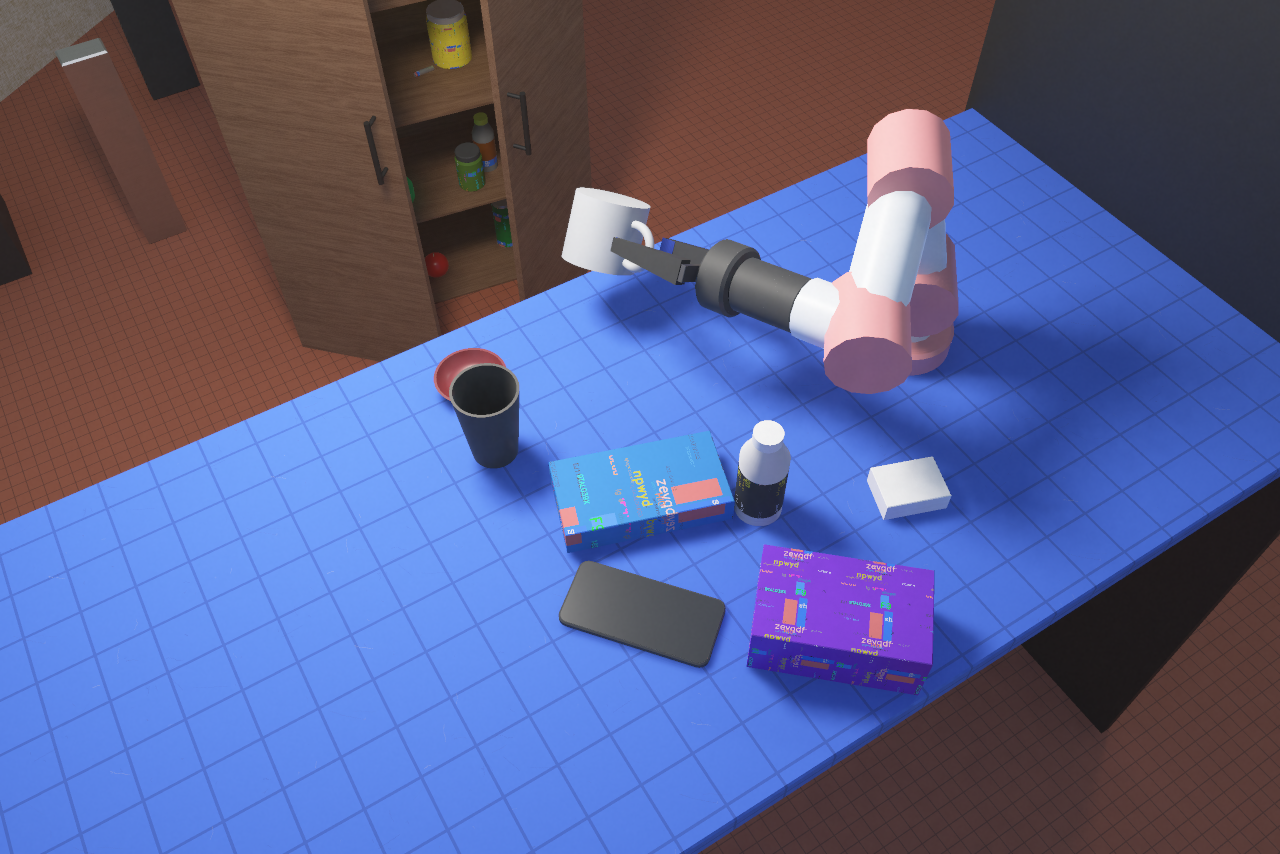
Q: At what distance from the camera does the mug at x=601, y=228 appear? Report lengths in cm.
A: approximately 118.9 centimetres
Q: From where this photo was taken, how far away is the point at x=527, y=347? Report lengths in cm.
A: approximately 127.5 centimetres
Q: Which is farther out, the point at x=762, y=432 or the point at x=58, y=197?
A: the point at x=58, y=197
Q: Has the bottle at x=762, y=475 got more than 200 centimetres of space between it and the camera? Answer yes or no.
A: no
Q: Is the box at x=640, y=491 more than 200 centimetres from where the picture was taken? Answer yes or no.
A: no
